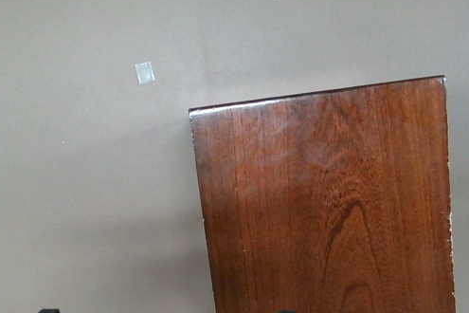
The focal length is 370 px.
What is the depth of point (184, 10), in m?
0.55
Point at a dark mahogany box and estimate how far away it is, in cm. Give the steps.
Pixel: (332, 234)
Edge pixels: (210, 262), (450, 232)
Size in pixels = sqrt((450 - 210)**2 + (262 - 232)**2) = 242 px
Physical size ~ 25.2 cm
Distance from the camera = focal length * physical size / size in pixels = 370 * 25.2 / 242 = 38.5 cm
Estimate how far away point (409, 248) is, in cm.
38.1
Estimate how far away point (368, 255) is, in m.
0.38
